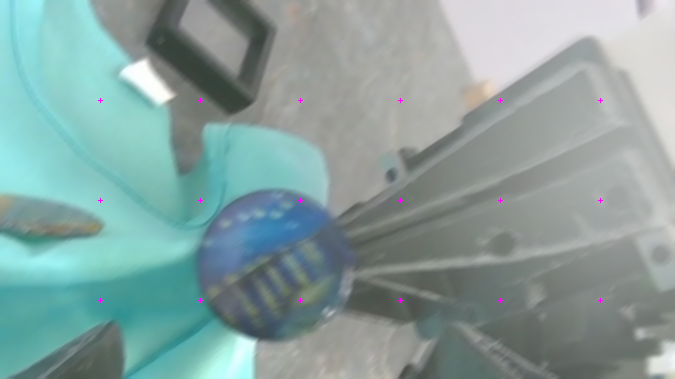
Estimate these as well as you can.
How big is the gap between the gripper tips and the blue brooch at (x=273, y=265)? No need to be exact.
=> 0.03 m.
